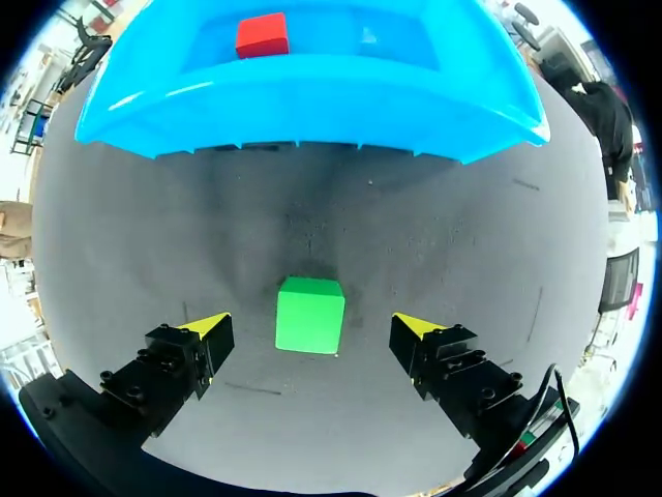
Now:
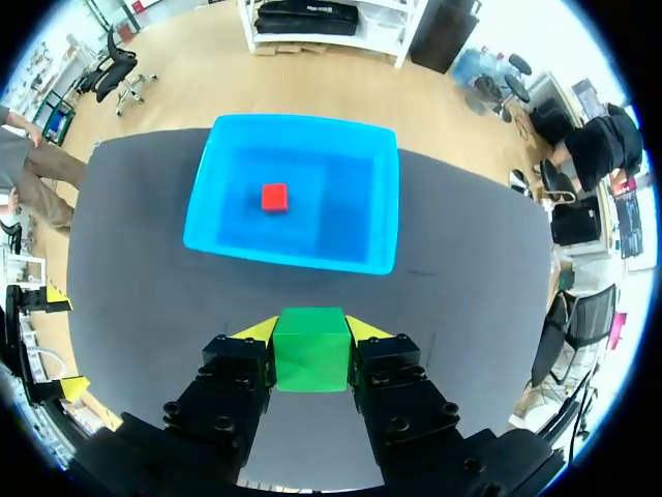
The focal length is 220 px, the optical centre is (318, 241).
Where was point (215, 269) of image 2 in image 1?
[155, 199]
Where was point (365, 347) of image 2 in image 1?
on the gripper
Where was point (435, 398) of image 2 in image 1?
on the gripper
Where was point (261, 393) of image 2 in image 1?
on the gripper
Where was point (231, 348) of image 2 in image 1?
on the gripper
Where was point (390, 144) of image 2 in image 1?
out of view
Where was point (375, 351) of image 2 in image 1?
on the gripper
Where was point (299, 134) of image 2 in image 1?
out of view
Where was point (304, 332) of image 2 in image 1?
moved
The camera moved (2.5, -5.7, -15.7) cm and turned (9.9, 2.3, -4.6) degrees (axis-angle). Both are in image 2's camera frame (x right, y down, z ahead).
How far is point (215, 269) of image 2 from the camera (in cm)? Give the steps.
In image 1: (155, 199)
Lens distortion: too large to triangulate
Depth by eye ≈ 27.6 cm
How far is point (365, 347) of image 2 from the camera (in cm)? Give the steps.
In image 1: it moves with the camera, so can't triangulate
Depth by eye ≈ 8.1 cm
